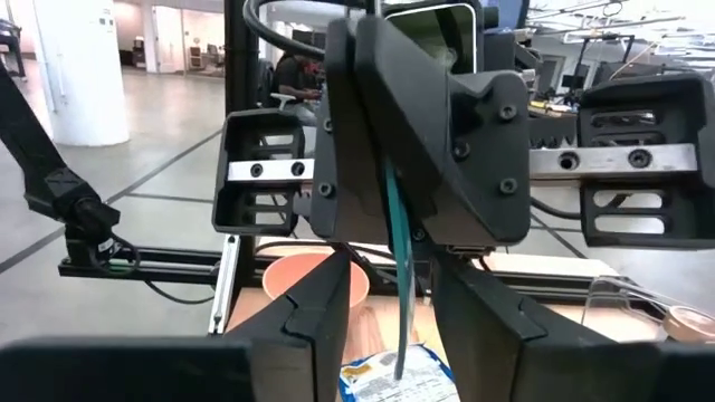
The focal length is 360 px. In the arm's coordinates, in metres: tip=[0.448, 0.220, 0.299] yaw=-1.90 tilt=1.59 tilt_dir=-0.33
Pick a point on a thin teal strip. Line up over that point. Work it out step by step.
Thin teal strip: pixel (398, 241)
Where the gripper would land: (392, 264)
Gap right in the image ~ 0.002 m
Gap up in the image ~ 0.007 m
Image right, in the arm's axes = (cos(yaw), sin(yaw)) = (cos(-1.90), sin(-1.90)) = (-0.323, -0.946)
Image up, in the arm's axes = (-sin(yaw), cos(yaw)) = (0.946, -0.323)
Move = gap right * image right + gap up * image up = 0.002 * (-0.323, -0.946) + 0.007 * (0.946, -0.323) = (0.006, -0.004) m
Target = tip + move = (0.448, 0.220) + (0.006, -0.004) = (0.454, 0.216) m
Length of the move = sqrt(0.006**2 + (-0.004)**2) = 0.007 m
Already lined up (within 0.02 m)? 0.007 < 0.02, so yes
